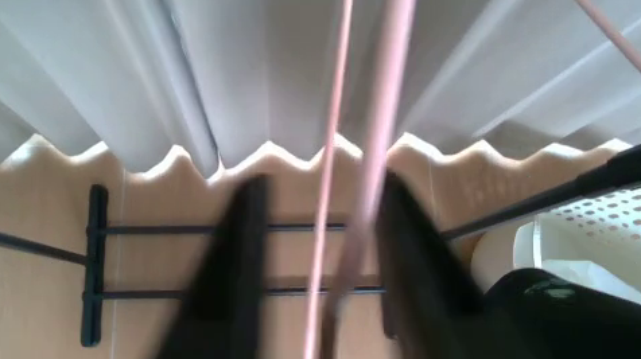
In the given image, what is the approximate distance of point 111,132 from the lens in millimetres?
907

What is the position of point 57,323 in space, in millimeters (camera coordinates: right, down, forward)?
(-645, 353, 1000)

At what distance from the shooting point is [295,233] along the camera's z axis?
1.123 m

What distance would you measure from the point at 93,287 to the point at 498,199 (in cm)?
105.8

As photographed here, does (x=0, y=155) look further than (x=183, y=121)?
Yes

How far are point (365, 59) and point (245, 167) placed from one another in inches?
21.33

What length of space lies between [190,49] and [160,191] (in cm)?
59.9

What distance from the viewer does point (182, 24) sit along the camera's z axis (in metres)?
0.571

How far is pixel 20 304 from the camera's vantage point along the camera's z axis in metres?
1.001

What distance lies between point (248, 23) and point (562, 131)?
2.345 feet

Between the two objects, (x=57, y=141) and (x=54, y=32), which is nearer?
(x=54, y=32)

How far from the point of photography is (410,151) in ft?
3.938

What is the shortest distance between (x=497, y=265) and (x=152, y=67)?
825mm

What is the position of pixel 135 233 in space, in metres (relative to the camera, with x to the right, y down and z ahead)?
(-0.473, 0.137, 1.077)

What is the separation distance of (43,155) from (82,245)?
0.277m

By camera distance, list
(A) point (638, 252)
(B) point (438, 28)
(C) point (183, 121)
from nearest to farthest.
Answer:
(B) point (438, 28) < (C) point (183, 121) < (A) point (638, 252)

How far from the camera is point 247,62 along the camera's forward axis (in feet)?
2.216

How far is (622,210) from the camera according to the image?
3.219 feet

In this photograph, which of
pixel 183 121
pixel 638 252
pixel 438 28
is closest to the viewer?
pixel 438 28

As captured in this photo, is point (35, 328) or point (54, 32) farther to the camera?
point (35, 328)

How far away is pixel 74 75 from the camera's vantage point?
71.2cm

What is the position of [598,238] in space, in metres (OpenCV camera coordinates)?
(0.649, 0.140, 1.063)

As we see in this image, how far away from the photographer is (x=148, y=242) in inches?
42.59
